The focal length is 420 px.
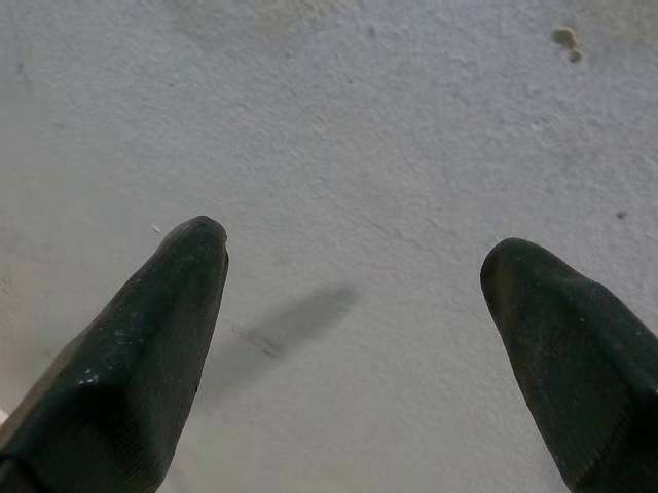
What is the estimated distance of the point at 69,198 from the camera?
0.25 m

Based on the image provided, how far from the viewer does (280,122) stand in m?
0.15

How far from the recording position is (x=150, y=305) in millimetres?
66

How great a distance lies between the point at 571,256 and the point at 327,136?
0.291ft

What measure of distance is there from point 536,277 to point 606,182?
0.185ft

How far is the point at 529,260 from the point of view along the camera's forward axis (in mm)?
89

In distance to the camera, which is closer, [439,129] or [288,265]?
[439,129]

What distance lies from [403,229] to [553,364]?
85mm

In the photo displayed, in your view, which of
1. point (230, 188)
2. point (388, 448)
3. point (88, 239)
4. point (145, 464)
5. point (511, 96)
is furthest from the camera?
point (88, 239)

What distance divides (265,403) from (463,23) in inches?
9.02

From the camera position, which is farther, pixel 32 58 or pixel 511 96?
pixel 32 58

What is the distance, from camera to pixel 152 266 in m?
0.08

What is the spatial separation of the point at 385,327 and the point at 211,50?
0.13m

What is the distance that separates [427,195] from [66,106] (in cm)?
18.7

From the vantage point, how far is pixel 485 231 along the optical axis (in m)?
0.14

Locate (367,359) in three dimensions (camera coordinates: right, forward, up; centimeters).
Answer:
(1.5, 19.7, -5.8)

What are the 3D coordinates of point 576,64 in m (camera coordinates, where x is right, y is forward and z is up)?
(0.062, 0.109, 0.044)

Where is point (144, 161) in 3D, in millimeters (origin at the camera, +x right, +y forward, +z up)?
(-92, 201, 36)

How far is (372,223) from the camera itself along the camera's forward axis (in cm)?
15.8

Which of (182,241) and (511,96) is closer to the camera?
(182,241)

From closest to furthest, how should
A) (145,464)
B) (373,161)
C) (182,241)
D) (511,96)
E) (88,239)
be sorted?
1. (145,464)
2. (182,241)
3. (511,96)
4. (373,161)
5. (88,239)

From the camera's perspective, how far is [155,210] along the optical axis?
215mm

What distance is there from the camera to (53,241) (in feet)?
0.95
